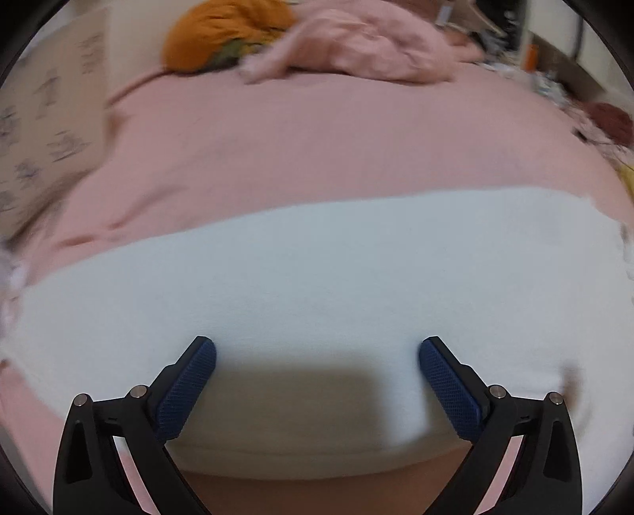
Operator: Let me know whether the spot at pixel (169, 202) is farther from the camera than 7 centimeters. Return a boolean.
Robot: True
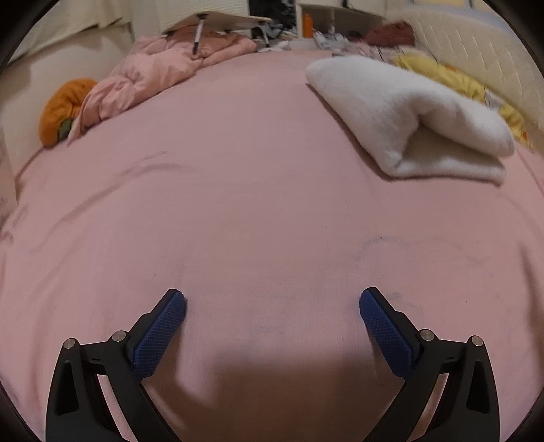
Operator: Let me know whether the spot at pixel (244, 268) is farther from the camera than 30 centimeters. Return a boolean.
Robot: False
